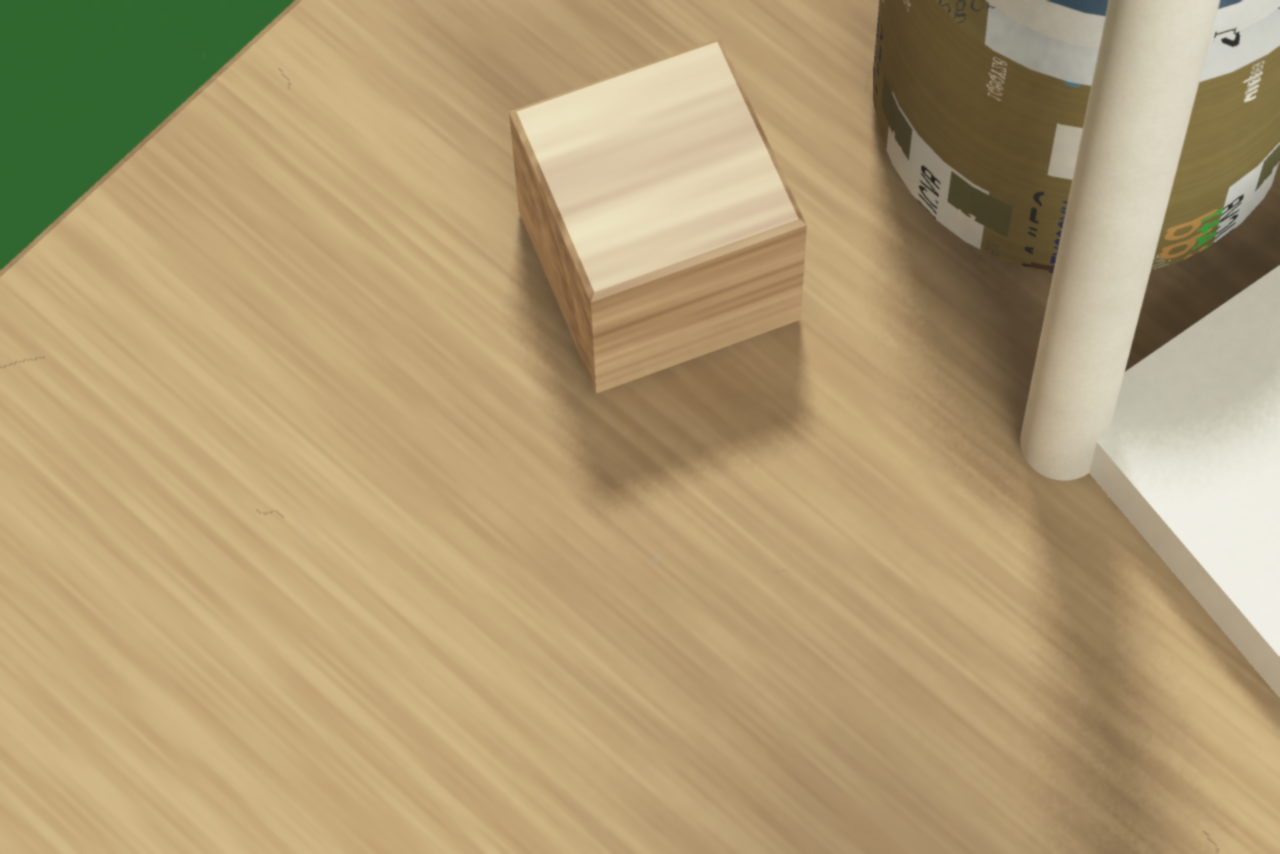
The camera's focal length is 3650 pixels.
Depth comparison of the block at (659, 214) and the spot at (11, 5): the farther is the spot at (11, 5).
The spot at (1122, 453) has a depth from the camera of 67 centimetres.
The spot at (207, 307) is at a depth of 70 centimetres.
